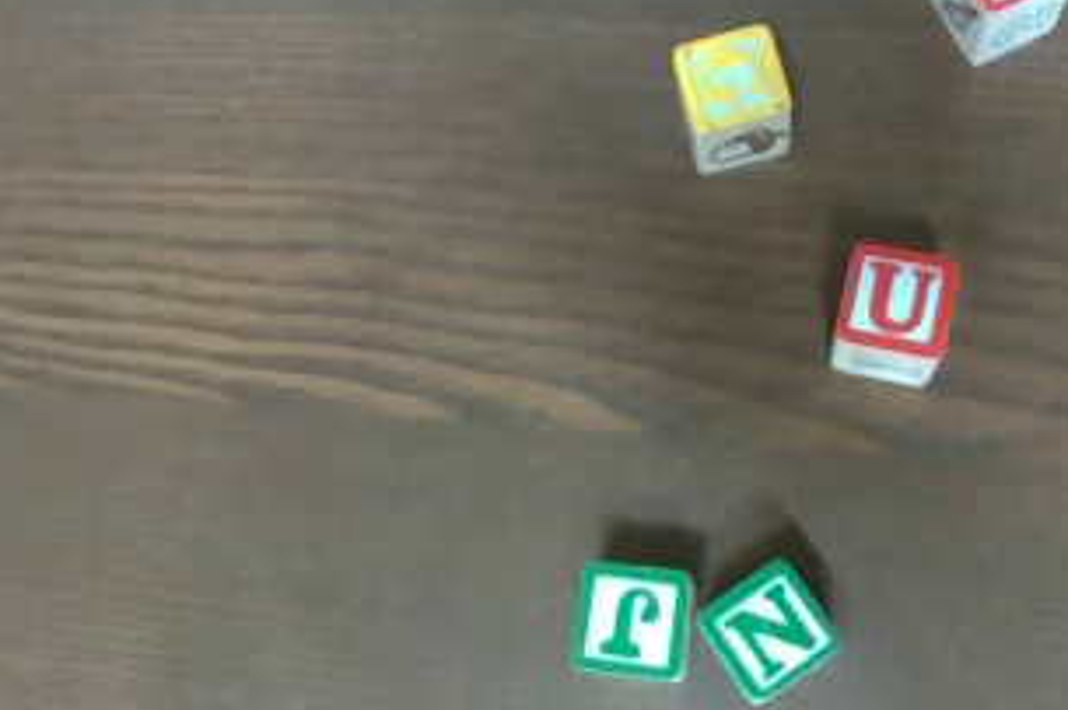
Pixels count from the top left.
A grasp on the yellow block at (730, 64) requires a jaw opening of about twenty-nine millimetres.
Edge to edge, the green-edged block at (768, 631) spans twenty-eight millimetres.
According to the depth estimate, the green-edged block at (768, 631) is three hundred eight millimetres from the camera.
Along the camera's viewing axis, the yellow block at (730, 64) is three hundred forty-four millimetres out.
